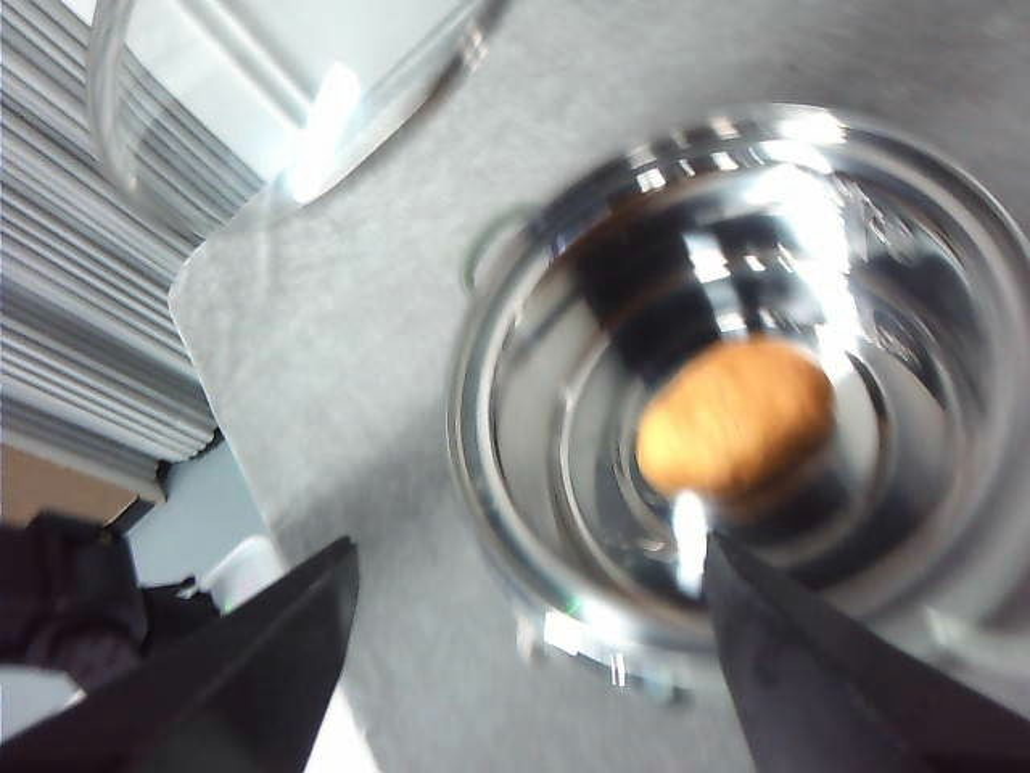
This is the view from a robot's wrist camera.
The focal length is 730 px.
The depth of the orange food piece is 31.0 cm.
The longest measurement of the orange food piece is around 8.9 cm.
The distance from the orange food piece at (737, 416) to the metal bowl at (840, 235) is 9.4 cm.
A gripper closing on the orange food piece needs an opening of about 6.3 cm.
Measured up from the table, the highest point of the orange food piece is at 10.5 cm.
